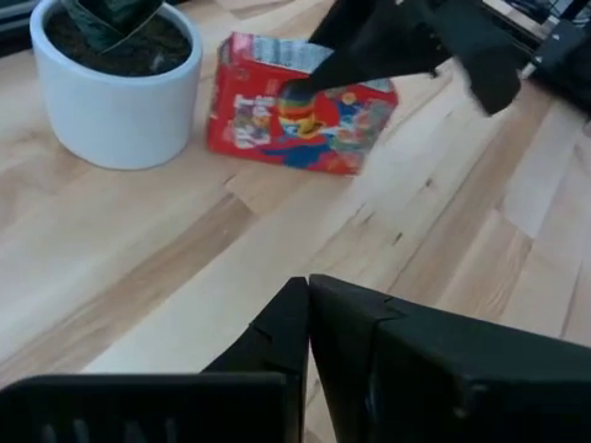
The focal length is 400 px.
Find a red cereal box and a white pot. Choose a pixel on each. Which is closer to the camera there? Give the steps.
Red cereal box: at (305, 131), depth ≈ 28.7 cm
White pot: at (120, 116), depth ≈ 23.2 cm
Depths: 23.2 < 28.7
Closer to the camera: white pot
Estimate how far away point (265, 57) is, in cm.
24.8
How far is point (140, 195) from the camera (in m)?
0.264
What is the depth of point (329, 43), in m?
0.265
